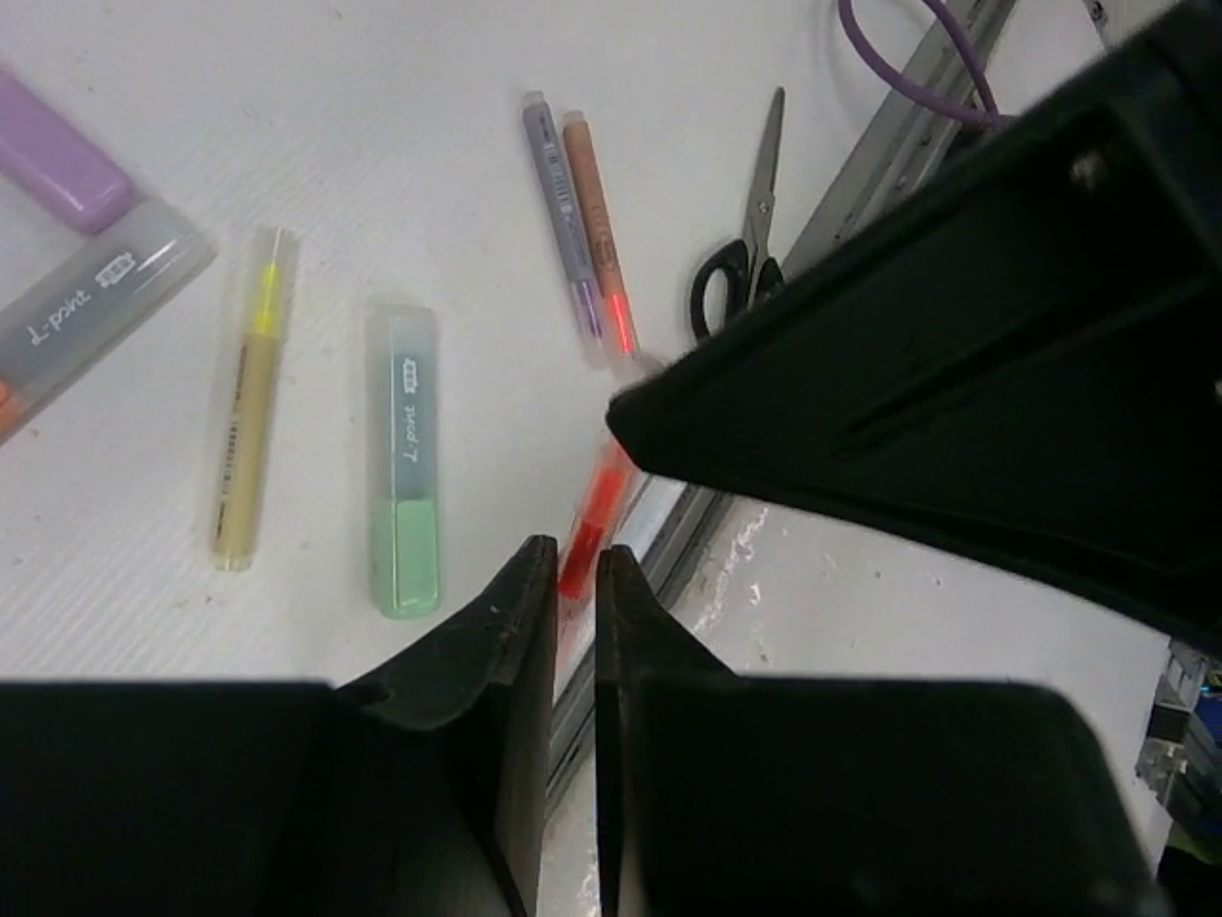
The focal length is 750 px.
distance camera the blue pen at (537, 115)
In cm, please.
31.3cm
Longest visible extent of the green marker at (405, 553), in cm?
11.8cm
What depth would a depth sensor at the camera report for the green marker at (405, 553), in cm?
27.5cm
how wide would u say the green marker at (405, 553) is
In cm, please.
2.3cm
